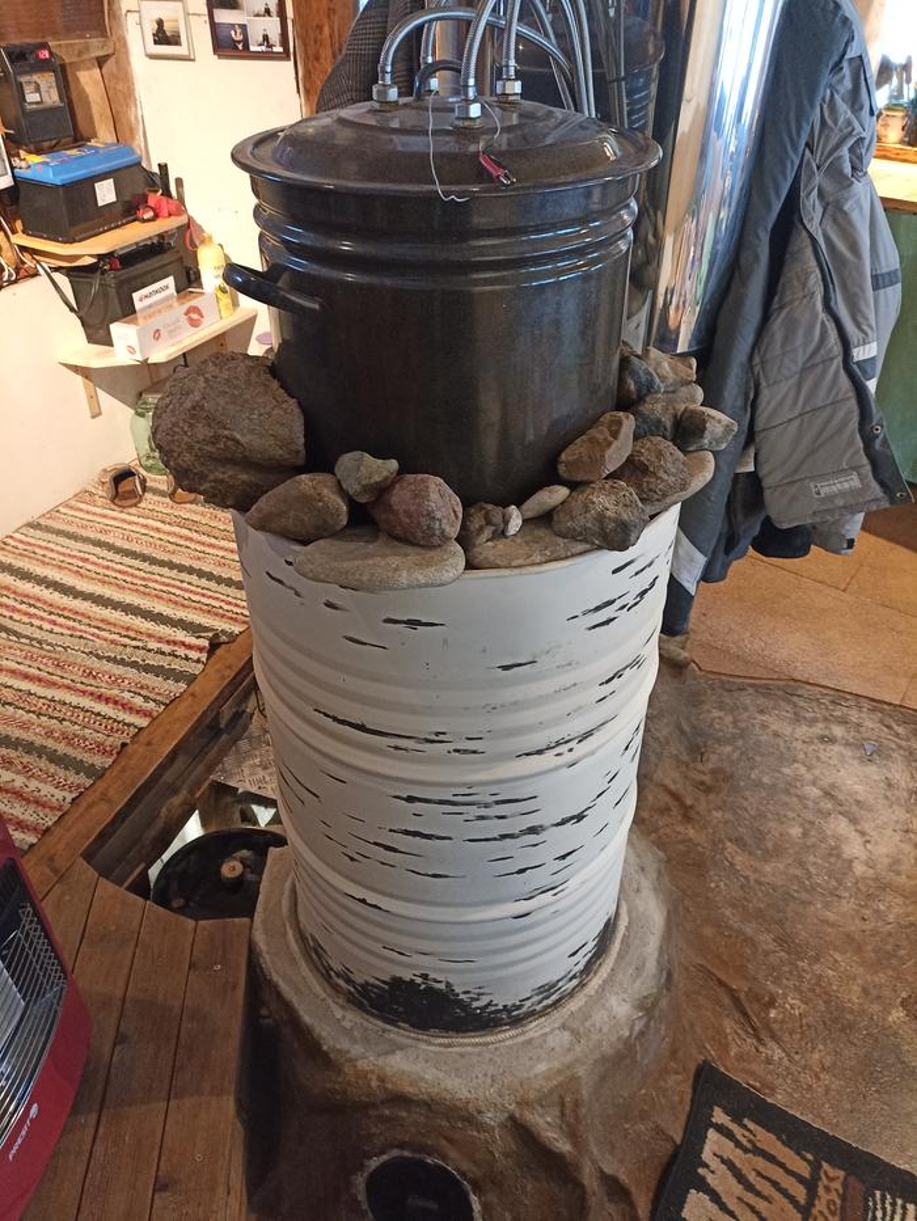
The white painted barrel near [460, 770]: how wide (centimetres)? I'd say 61.7 cm.
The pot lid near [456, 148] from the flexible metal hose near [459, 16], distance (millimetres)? approx 191 mm
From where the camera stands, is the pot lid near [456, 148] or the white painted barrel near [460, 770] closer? The nearer one is the pot lid.
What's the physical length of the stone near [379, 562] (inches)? About 7.7 in, I think.
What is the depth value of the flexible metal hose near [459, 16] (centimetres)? The depth is 146.7 cm.
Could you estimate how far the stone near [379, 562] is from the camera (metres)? 1.445 m from the camera.
